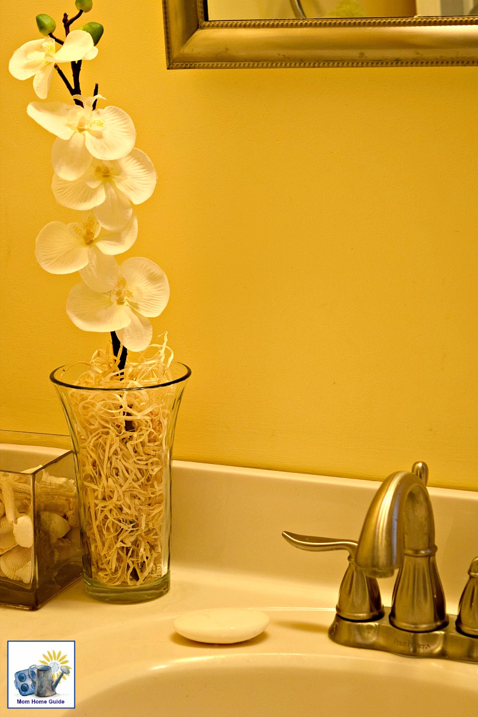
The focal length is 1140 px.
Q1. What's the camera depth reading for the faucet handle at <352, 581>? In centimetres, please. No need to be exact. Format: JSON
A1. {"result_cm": 96}

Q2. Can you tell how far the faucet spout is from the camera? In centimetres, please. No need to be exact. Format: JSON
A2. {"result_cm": 92}

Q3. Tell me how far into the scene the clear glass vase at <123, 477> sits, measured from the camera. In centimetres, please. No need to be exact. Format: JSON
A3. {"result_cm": 100}

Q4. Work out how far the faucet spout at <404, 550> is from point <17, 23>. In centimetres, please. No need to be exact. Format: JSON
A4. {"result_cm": 62}

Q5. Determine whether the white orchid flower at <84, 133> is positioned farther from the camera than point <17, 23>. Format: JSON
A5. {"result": false}

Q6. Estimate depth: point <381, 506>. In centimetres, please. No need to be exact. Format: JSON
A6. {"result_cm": 88}

